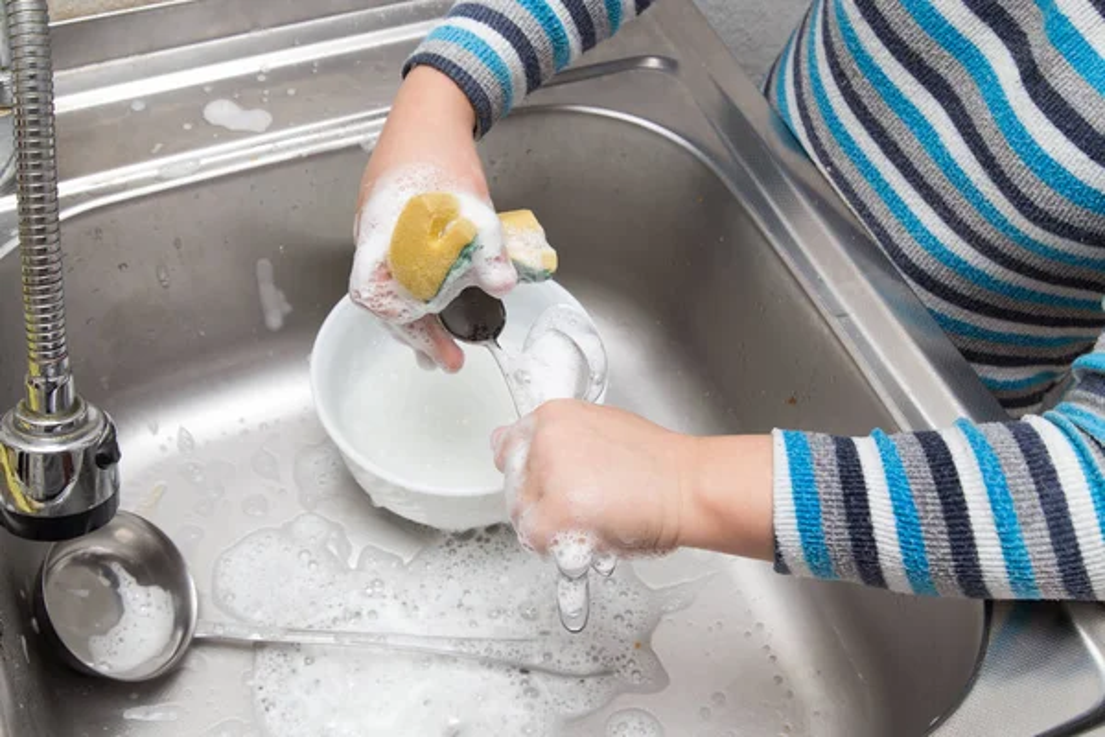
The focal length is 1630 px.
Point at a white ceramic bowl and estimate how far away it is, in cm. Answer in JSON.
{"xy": [420, 413], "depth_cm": 87.8}
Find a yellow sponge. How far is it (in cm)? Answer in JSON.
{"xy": [453, 244], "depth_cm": 69.2}
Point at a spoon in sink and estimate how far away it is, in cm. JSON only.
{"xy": [155, 612], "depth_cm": 80.4}
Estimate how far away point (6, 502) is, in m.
0.686
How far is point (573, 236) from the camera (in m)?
0.967
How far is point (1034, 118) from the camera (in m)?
0.785
